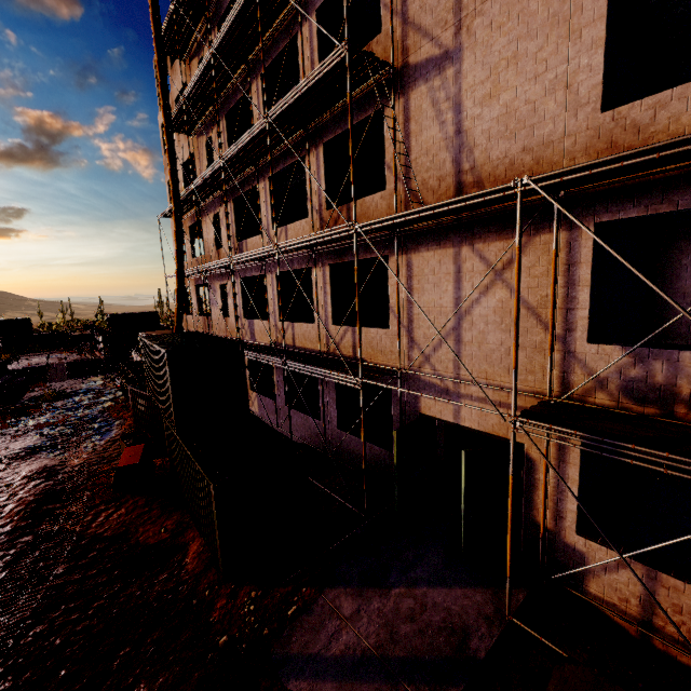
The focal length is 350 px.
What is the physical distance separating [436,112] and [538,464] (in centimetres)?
850

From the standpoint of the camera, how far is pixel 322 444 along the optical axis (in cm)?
1430

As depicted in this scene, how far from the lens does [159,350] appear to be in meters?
11.6

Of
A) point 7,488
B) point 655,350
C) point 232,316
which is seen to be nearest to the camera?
point 655,350

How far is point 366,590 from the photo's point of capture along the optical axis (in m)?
7.63

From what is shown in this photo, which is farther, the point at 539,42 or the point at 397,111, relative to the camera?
the point at 397,111

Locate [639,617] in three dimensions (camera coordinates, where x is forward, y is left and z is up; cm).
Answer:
(648, -552, -509)

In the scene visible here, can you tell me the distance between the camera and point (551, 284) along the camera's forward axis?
21.9 feet

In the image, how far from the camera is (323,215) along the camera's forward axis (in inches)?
482

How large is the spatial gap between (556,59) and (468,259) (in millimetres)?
3827

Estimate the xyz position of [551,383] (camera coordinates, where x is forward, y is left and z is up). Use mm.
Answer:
(6922, -4121, -768)

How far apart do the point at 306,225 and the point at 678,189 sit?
10460 mm

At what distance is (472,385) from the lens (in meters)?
8.55

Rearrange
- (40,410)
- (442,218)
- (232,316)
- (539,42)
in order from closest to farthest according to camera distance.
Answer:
(539,42) → (442,218) → (232,316) → (40,410)

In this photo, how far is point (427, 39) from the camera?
8273 millimetres

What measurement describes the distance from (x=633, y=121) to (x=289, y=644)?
1110 cm

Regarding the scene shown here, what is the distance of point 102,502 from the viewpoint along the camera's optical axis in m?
11.9

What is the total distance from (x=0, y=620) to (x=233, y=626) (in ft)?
17.2

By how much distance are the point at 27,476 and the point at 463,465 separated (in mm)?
16186

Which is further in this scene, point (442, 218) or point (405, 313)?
point (405, 313)

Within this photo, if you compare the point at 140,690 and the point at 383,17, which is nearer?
the point at 140,690

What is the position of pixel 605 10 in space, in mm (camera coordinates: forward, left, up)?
(5727, -4304, 5557)

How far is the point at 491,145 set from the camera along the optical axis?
24.4 feet
